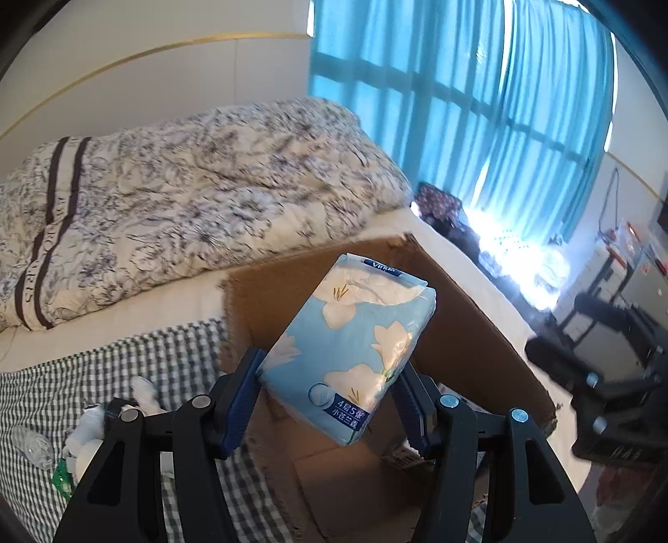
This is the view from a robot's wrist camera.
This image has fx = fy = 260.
- How wide is the light-blue tissue pack from the gripper's point of view? (Unit: cm)
- 5 centimeters.
- Give me the range from the camera to the cardboard box at (335, 493). (Unit: cm)
- 21 centimeters.
- between the light-blue tissue pack and the flowered quilt at (307, 155) which is further from camera
- The flowered quilt.
